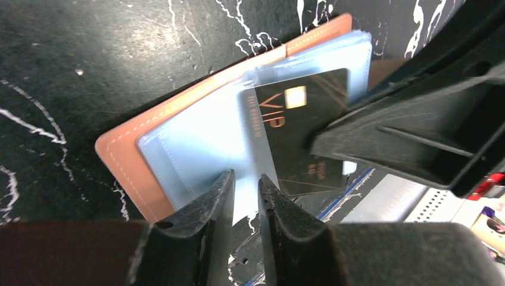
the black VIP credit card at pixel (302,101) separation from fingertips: 53 millimeters.
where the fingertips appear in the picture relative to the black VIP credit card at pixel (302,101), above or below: Below.
